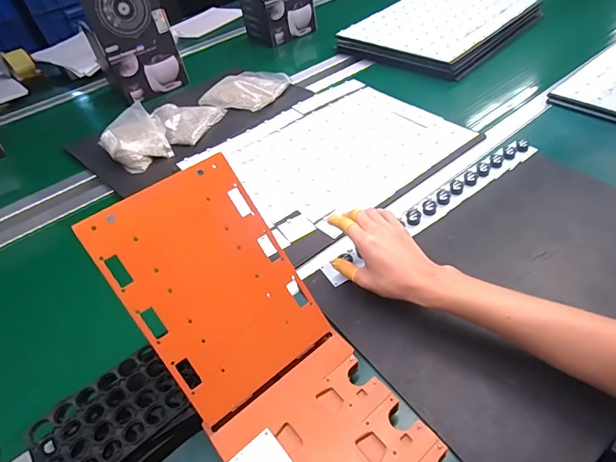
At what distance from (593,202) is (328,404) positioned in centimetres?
48.9

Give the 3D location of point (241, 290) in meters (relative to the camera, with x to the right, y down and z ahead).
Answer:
(-0.069, 0.062, 0.435)

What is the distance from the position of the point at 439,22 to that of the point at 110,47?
2.708ft

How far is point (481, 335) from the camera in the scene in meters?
0.480

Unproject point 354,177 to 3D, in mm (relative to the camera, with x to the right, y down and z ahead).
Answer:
(83, -96, 724)

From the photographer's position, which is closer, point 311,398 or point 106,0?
point 311,398

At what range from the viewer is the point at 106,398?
445 millimetres

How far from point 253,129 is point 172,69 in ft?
1.228

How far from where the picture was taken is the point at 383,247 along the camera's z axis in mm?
482

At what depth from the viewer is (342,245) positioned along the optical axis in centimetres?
60.2

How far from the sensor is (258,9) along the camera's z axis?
45.81 inches

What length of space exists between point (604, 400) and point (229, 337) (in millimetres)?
381

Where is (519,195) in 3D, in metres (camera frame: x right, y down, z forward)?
(0.334, -0.056, 0.630)

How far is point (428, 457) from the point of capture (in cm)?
37.1

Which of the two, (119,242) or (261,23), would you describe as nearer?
(119,242)

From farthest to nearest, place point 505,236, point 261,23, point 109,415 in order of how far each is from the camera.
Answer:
point 261,23
point 505,236
point 109,415

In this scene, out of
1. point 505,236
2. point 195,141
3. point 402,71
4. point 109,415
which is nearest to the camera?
point 109,415

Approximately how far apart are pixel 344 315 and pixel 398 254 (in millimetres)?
109

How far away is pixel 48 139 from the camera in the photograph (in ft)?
3.447

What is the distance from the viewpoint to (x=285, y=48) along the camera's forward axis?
1246 millimetres

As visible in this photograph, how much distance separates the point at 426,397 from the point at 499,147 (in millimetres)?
468

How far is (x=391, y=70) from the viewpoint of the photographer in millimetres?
1046
